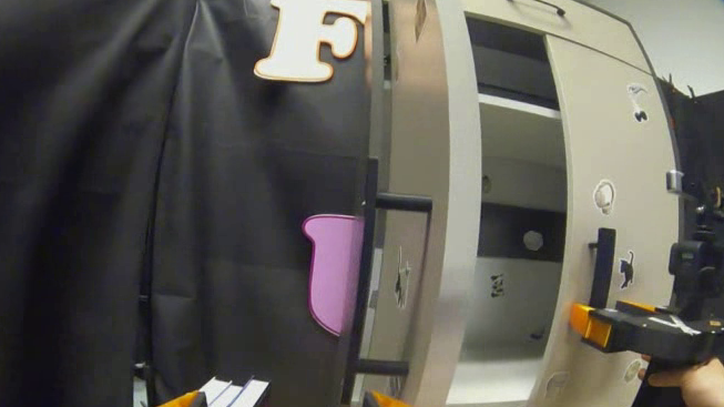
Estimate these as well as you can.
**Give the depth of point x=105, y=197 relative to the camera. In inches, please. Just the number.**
20.4

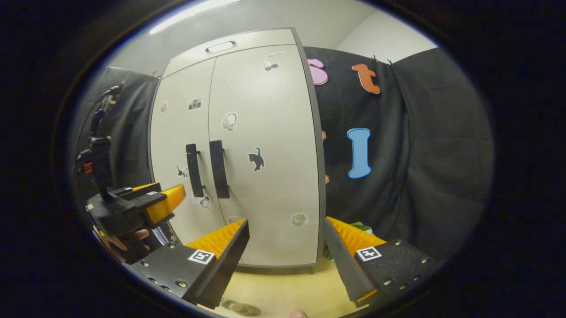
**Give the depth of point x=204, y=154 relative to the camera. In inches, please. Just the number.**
12.3

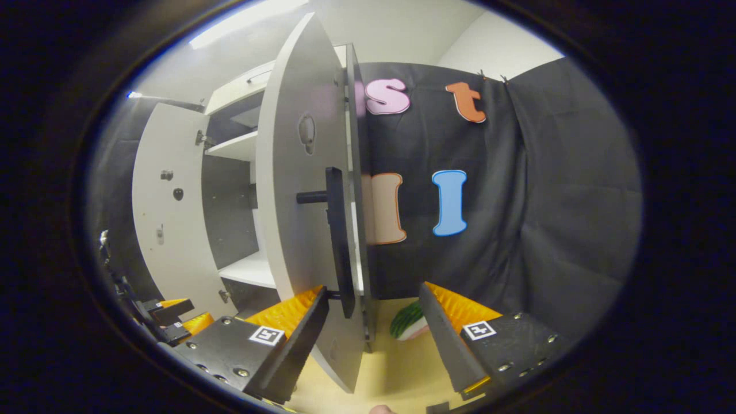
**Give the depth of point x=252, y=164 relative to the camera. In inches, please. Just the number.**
26.0

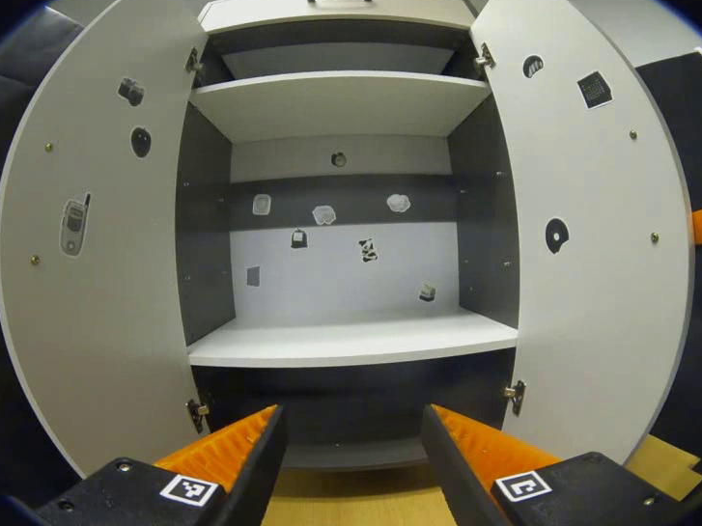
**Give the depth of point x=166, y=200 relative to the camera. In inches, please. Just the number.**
13.2

